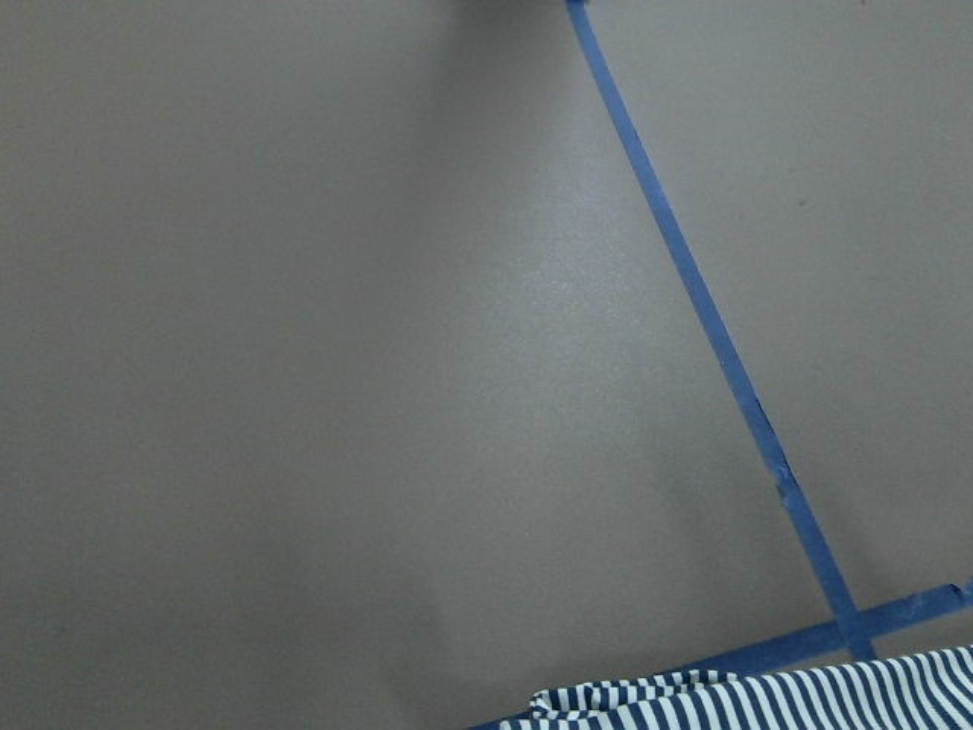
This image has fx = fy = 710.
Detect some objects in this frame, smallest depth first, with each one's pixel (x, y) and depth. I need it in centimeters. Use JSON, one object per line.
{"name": "striped cloth", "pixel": [934, 689], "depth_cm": 24.9}
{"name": "blue tape", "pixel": [850, 625], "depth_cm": 26.1}
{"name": "blue tape", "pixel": [888, 618], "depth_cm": 26.4}

